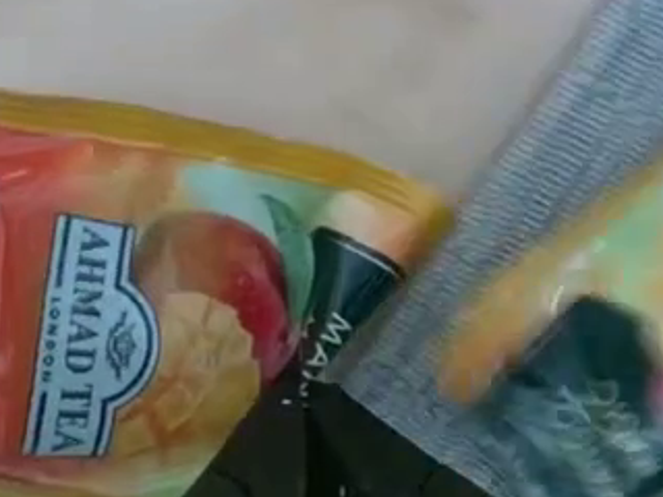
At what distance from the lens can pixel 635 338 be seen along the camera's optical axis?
0.103 metres

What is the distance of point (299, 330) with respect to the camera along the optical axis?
9.9 centimetres

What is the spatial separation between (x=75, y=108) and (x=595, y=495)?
0.095 metres

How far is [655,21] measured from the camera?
0.340ft

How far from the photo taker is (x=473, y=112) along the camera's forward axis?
0.099m

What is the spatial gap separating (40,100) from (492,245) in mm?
68

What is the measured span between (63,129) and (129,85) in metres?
0.011

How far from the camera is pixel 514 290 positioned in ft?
0.333

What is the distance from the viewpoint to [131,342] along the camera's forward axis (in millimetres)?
93

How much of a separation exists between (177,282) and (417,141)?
0.040 m

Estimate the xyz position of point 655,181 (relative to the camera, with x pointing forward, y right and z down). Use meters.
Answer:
(0.102, 0.045, -0.009)

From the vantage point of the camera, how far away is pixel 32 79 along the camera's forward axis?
0.086m

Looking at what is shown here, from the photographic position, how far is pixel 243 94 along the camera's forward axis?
0.303 feet

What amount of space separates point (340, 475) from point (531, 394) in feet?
0.126

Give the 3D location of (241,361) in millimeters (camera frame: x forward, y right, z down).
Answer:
(97, -13, 17)

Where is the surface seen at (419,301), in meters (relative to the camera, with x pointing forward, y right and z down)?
(0.103, 0.013, 0.008)

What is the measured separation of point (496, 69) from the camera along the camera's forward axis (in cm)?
9.9
